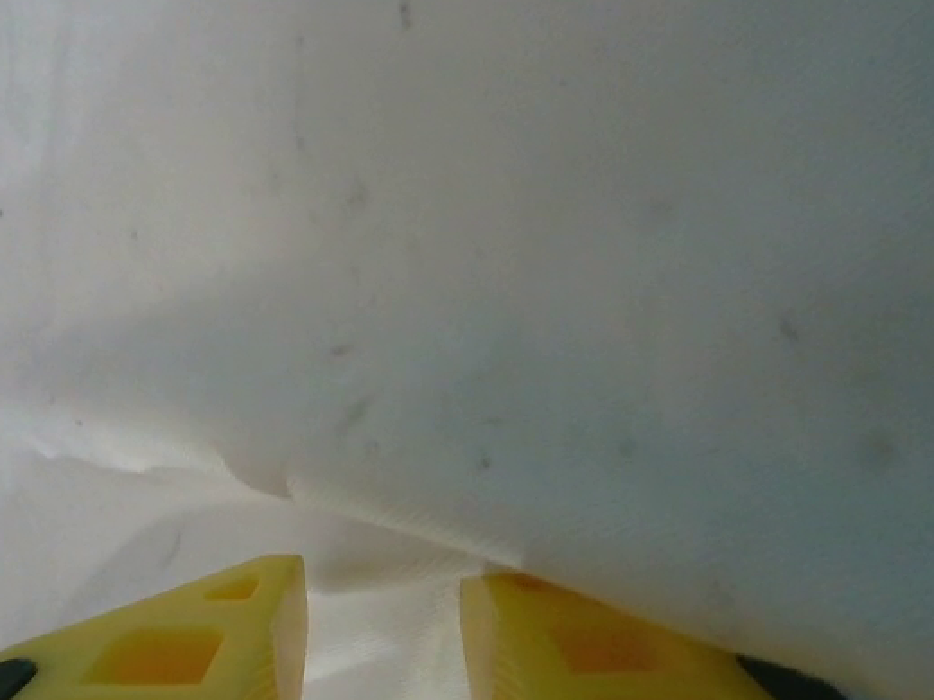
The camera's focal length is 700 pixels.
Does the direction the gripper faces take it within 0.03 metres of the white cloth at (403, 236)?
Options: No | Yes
No
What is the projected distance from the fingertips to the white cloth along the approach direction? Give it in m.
0.017 metres
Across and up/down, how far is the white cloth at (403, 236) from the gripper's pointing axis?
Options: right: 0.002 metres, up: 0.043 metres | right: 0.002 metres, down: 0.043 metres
right: 0.002 metres, up: 0.043 metres
